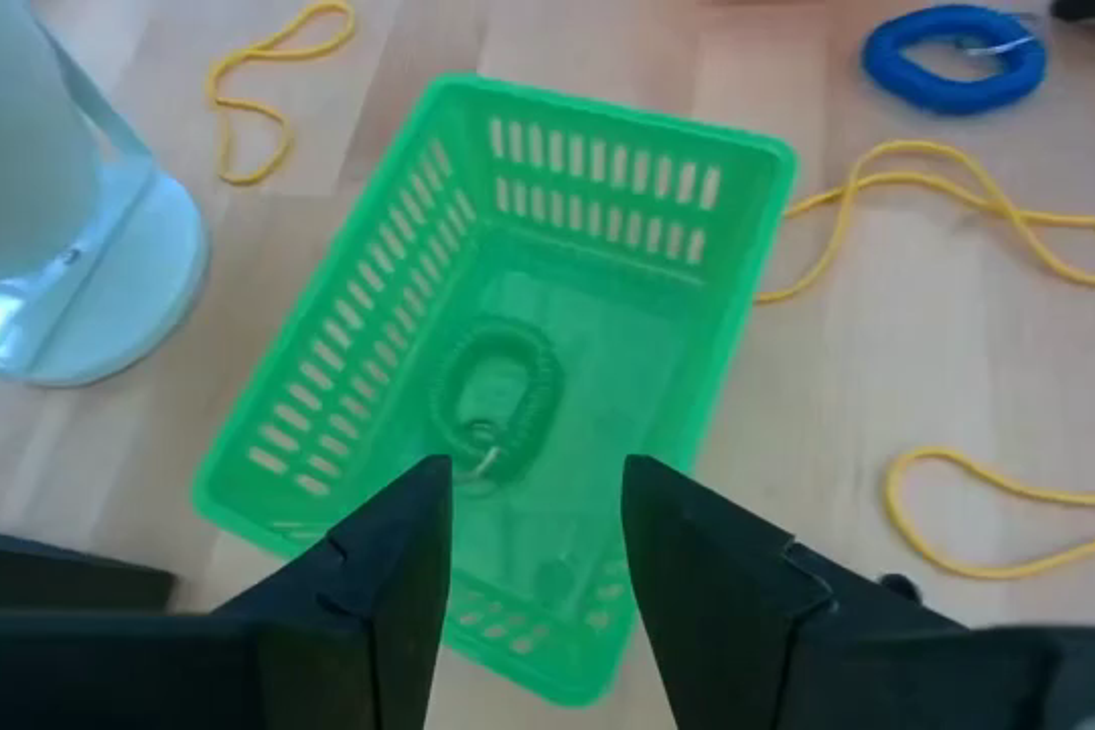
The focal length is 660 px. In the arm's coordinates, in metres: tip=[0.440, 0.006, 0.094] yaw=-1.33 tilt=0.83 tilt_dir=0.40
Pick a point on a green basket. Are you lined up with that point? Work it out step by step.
Green basket: at (351, 355)
Where the gripper would land if lowered straight down: (566, 580)
Error right in the picture ≈ -0.061 m
Error up in the picture ≈ 0.065 m
Picture right, in the arm's axes = (cos(yaw), sin(yaw)) = (cos(-1.33), sin(-1.33)) = (0.238, -0.971)
Picture up, in the arm's axes = (-sin(yaw), cos(yaw)) = (0.971, 0.238)
Move = error right × picture right + error up × picture up = -0.061 × (0.238, -0.971) + 0.065 × (0.971, 0.238) = (0.049, 0.075) m
New position = tip + move = (0.440, 0.006) + (0.049, 0.075) = (0.489, 0.081) m
Distance to move = √(0.049² + 0.075²) = 0.090 m
Lined up (within 0.02 m)? 0.090 ≥ 0.02, so no
